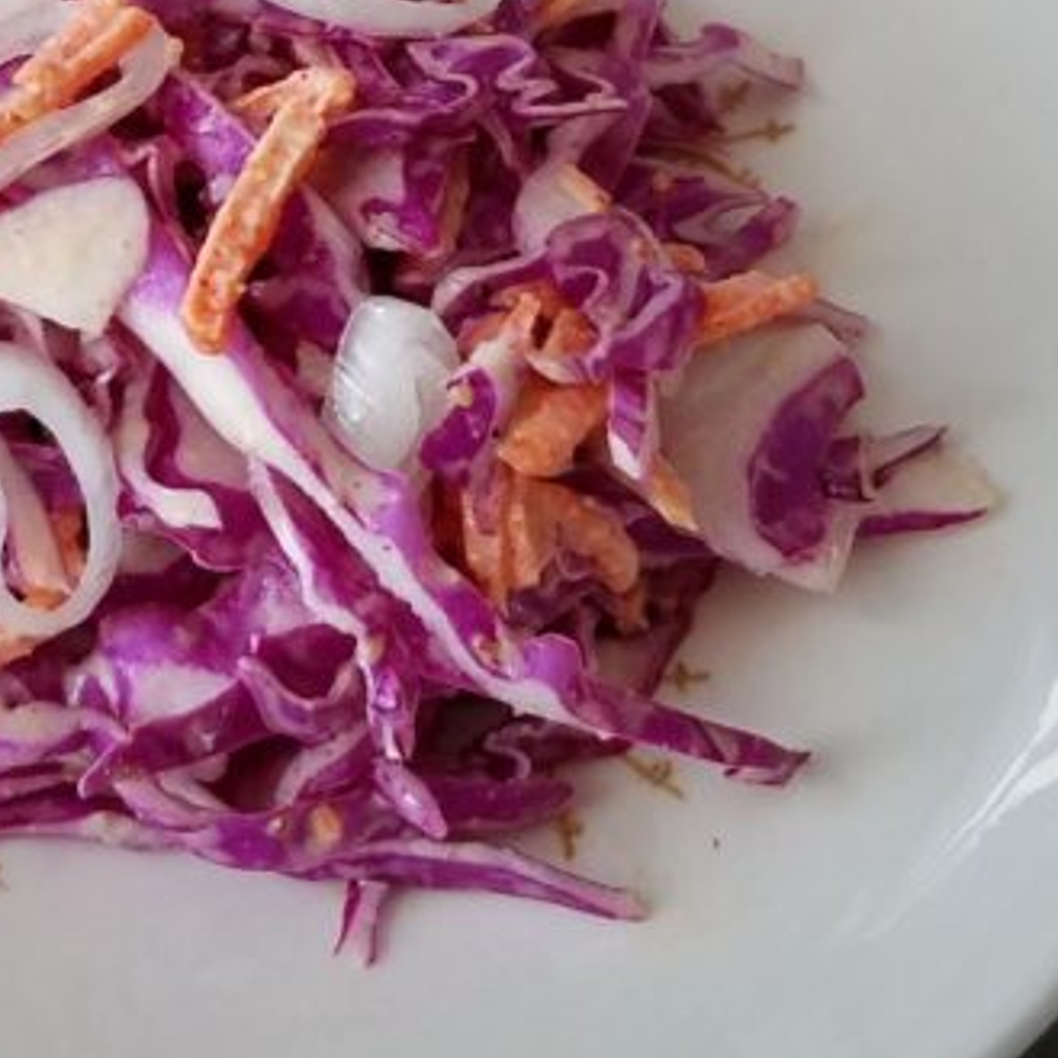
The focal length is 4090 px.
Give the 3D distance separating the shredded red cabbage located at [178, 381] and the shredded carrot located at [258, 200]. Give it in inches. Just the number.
0.7
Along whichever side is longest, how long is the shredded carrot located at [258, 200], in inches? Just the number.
1.1
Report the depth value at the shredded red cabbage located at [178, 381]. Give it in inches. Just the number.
14.8
